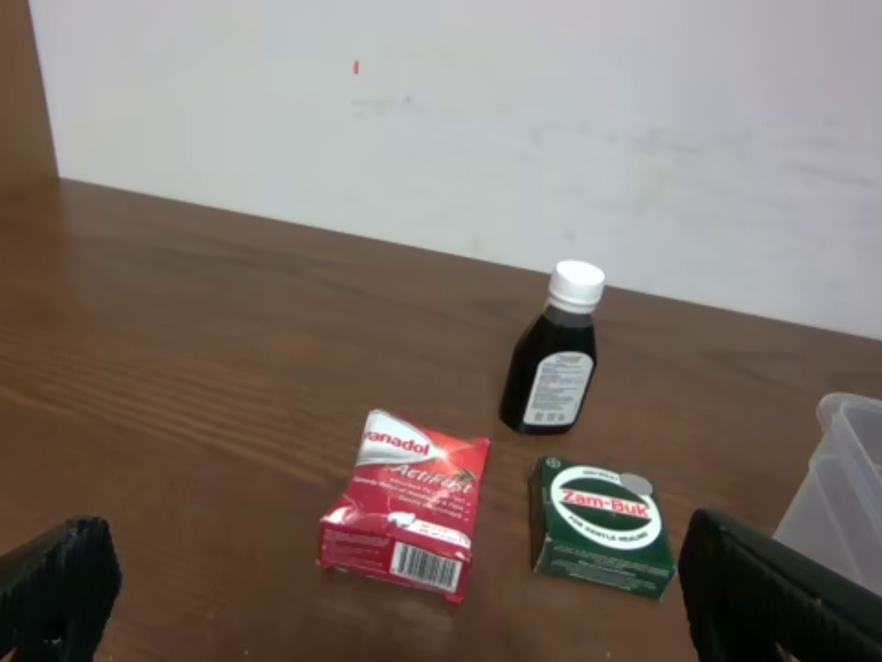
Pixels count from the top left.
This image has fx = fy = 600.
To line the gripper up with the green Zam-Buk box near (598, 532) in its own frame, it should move 0.103 m right and 0.141 m down.
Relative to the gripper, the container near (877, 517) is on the right.
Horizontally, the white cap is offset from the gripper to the right.
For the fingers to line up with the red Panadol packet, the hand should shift 0.007 m right.
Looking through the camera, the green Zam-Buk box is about 0.288 m away.
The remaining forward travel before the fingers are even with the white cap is 0.244 m.
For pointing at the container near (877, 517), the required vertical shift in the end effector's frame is down.
